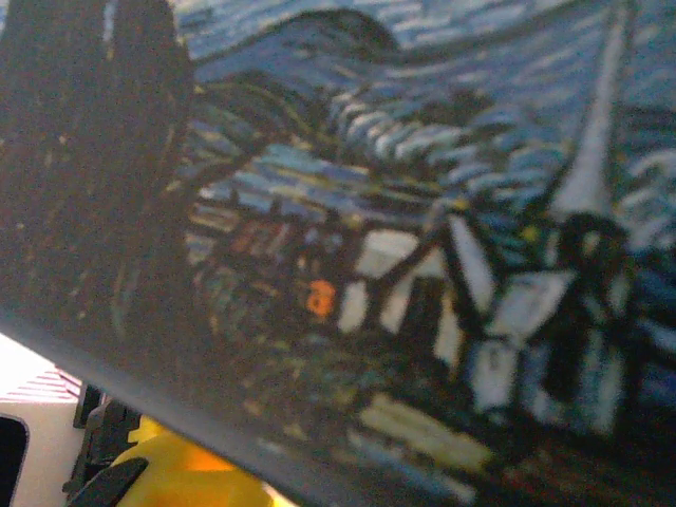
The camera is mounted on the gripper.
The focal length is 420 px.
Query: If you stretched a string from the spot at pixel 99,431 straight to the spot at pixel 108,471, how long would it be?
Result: My estimate is 80 millimeters.
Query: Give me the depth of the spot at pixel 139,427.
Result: The spot at pixel 139,427 sits about 126 millimeters away.
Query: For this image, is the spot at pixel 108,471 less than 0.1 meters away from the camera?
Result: yes
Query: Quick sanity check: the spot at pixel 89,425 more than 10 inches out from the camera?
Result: no
